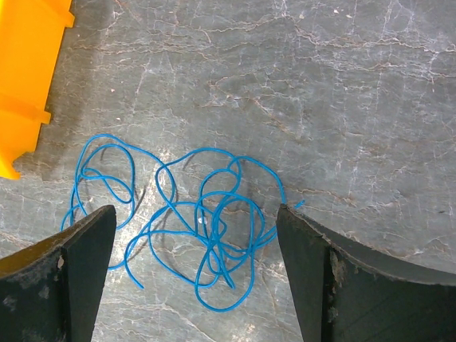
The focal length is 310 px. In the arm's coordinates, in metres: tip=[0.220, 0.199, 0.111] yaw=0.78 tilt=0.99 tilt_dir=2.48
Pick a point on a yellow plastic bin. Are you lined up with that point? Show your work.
Yellow plastic bin: pixel (12, 48)
Going straight down, the gripper lands at: (213, 211)
Offset right in the picture ~ -0.144 m
Offset up in the picture ~ 0.122 m
Picture right, in the arm's axes = (cos(yaw), sin(yaw)) = (cos(0.78), sin(0.78)) = (0.711, 0.703)
Picture up, in the arm's axes = (-sin(yaw), cos(yaw)) = (-0.703, 0.711)
Move = offset right * picture right + offset up * picture up = -0.144 * (0.711, 0.703) + 0.122 * (-0.703, 0.711) = (-0.188, -0.014) m
Goal = tip + move = (0.220, 0.199) + (-0.188, -0.014) = (0.032, 0.185) m
Distance to move = sqrt((-0.188)**2 + (-0.014)**2) = 0.189 m
Lined up (within 0.02 m)? 0.189 >= 0.02, so no
